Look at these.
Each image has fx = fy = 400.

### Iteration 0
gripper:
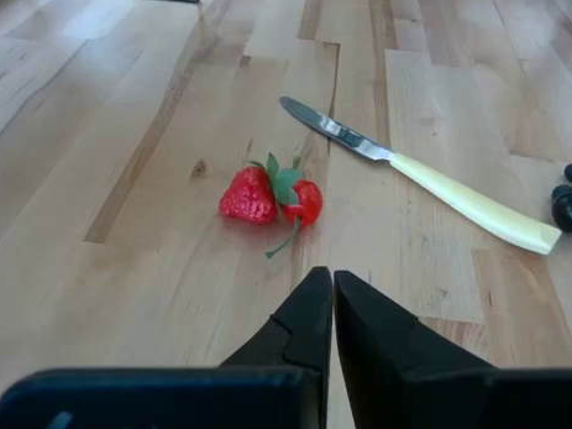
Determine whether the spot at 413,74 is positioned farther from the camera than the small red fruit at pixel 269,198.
yes
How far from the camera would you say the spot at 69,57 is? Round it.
0.35 m
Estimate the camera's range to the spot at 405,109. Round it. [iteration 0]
0.32 m

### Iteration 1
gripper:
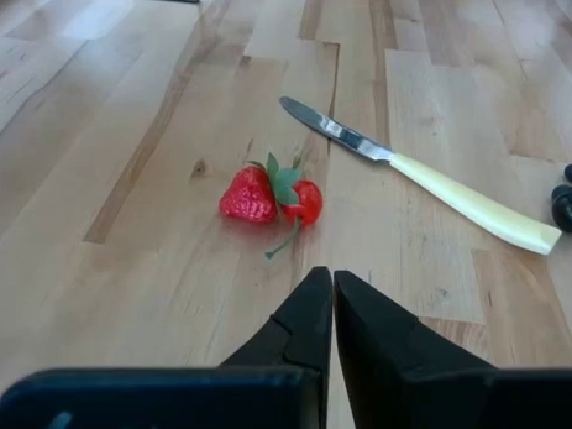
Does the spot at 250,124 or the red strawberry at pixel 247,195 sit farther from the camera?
the spot at 250,124
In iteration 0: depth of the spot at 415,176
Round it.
0.26 m
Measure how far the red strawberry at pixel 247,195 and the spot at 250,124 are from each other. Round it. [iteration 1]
0.10 m
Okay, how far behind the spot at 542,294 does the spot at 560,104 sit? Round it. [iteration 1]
0.12 m
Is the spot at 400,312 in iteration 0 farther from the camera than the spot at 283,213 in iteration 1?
no
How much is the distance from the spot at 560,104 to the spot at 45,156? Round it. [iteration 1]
0.40 m
